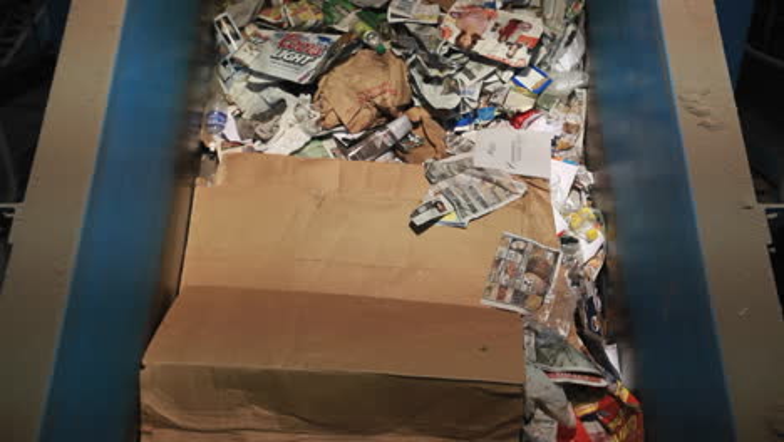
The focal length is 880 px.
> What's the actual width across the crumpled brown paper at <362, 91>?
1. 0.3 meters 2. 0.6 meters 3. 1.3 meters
1. 0.3 meters
